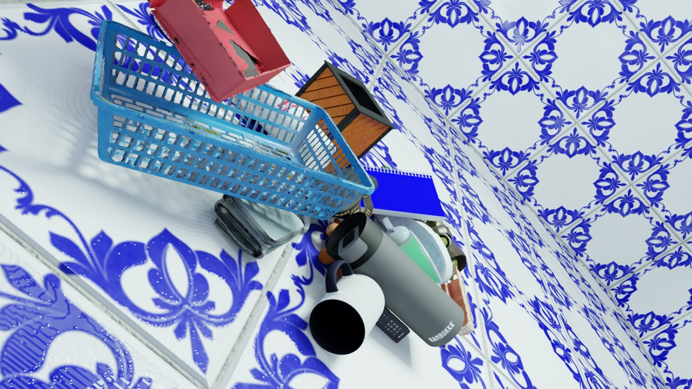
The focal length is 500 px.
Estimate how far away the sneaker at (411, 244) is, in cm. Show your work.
Edges: (378, 215), (446, 282)
Real size across the view ≈ 20.5 cm
Apparent size = √((446 − 378)² + (282 − 215)²) = 95 px
Distance = focal length × real size ÷ apparent size = 500 × 20.5 ÷ 95 = 107.9 cm
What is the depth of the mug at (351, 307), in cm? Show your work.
Edges: (366, 275), (319, 346)
Real size across the view ≈ 11.7 cm
Apparent size = √((366 − 319)² + (346 − 275)²) = 85 px
Distance = focal length × real size ÷ apparent size = 500 × 11.7 ÷ 85 = 68.8 cm
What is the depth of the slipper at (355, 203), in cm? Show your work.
Edges: (351, 167), (336, 218)
Real size across the view ≈ 9.9 cm
Apparent size = √((351 − 336)² + (218 − 167)²) = 53 px
Distance = focal length × real size ÷ apparent size = 500 × 9.9 ÷ 53 = 93.4 cm
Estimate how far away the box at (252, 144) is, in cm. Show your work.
Edges: (209, 106), (302, 164)
Real size across the view ≈ 18.5 cm
Apparent size = √((302 − 209)² + (164 − 106)²) = 110 px
Distance = focal length × real size ÷ apparent size = 500 × 18.5 ÷ 110 = 84.1 cm
